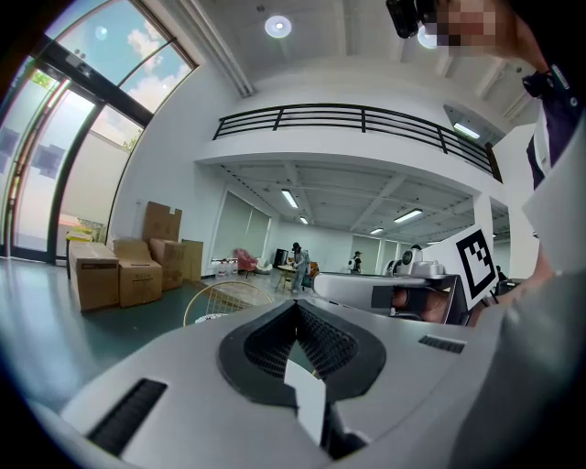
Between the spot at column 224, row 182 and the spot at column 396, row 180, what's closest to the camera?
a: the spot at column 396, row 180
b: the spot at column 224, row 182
a
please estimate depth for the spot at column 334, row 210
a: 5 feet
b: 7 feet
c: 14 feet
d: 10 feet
c
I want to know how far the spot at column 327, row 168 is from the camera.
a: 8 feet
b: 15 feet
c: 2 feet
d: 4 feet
a
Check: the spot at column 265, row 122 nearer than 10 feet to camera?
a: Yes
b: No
a
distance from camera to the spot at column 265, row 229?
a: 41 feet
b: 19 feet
b
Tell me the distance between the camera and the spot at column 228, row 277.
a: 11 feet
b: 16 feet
a
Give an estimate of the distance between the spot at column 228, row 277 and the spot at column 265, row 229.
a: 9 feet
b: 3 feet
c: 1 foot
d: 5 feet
a
